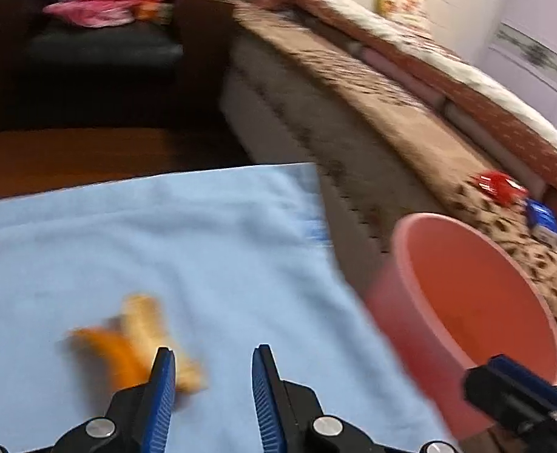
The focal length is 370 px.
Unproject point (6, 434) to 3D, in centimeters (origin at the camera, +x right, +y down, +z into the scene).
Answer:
(-13.6, 10.5, 13.1)

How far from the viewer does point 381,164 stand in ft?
2.312

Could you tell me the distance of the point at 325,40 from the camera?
46.17 inches

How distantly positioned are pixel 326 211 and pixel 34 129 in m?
1.082

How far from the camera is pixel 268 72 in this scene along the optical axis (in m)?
1.074

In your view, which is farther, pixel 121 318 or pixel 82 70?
pixel 82 70

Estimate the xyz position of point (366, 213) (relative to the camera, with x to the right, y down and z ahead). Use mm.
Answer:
(180, -28, 749)

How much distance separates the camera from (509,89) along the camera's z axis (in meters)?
2.473

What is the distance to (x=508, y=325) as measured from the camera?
374mm

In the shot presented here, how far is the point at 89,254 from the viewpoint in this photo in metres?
0.235

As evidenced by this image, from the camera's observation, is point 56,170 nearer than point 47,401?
No

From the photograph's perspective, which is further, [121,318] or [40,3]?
[40,3]

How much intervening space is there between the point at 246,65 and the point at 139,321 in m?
1.175

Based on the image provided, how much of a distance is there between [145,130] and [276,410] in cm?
140.4

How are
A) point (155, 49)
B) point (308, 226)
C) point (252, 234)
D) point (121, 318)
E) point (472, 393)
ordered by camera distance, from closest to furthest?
point (472, 393) → point (121, 318) → point (252, 234) → point (308, 226) → point (155, 49)

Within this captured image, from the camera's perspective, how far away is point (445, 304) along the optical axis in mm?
427

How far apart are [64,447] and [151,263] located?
0.659ft

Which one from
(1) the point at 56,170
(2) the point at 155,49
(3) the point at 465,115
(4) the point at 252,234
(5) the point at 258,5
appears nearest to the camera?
(4) the point at 252,234

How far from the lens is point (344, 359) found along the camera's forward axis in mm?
244

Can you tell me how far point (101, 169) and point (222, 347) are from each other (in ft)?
3.448

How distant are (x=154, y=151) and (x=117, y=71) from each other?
0.319 meters

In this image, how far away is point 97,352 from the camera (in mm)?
189

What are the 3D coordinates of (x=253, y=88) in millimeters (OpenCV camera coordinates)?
(-68, -449, 1164)
